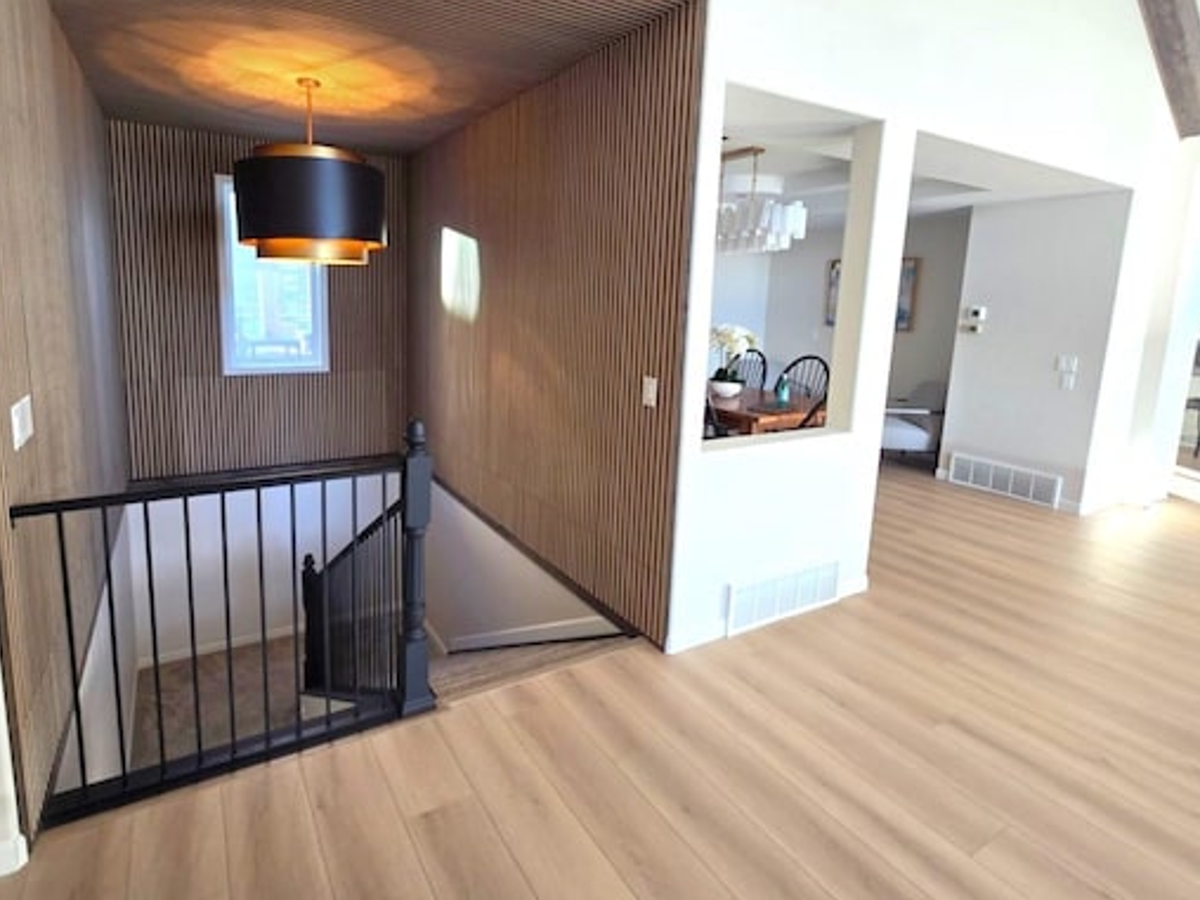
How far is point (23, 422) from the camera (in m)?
1.854
